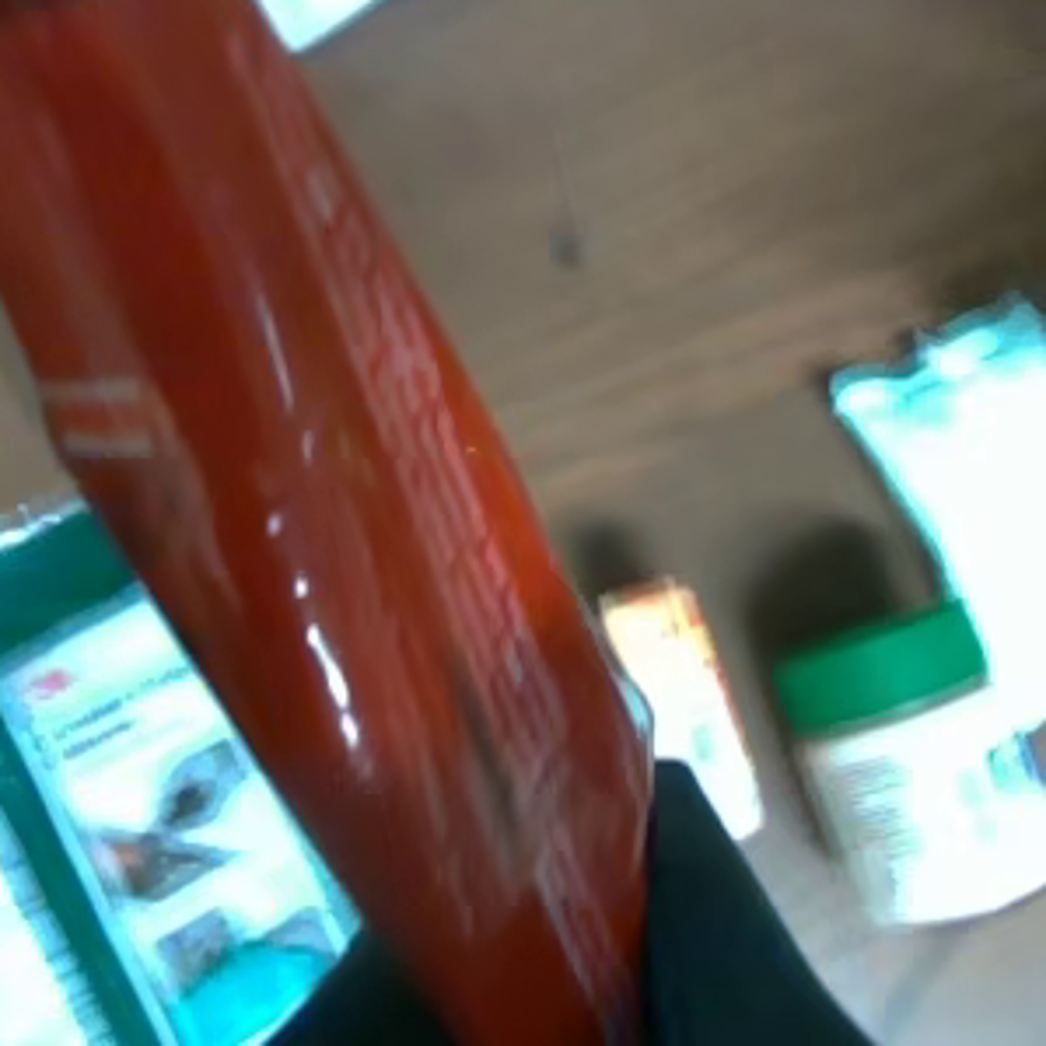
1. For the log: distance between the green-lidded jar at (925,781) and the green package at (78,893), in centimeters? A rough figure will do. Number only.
26
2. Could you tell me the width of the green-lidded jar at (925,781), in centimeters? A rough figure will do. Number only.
6
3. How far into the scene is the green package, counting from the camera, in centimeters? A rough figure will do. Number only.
35
